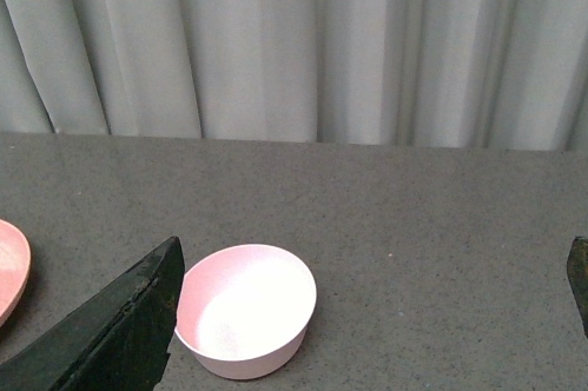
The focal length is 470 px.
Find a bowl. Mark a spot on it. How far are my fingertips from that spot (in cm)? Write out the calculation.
Where the fingertips would meet: at (365, 248), depth ≈ 10.0 cm
Bowl: at (248, 299), depth ≈ 44.6 cm
Forward = object depth − fingertip depth = 44.6 − 10.0 = 34.6 cm
Right of the fingertips ≈ -8.4 cm
Down from the fingertips ≈ 12.6 cm
Total distance = √(forward² + right² + down²) = √(34.6² + (-8.4)² + 12.6²) = 37.8 cm
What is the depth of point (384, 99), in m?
0.682
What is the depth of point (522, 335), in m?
0.418
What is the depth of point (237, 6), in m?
0.606
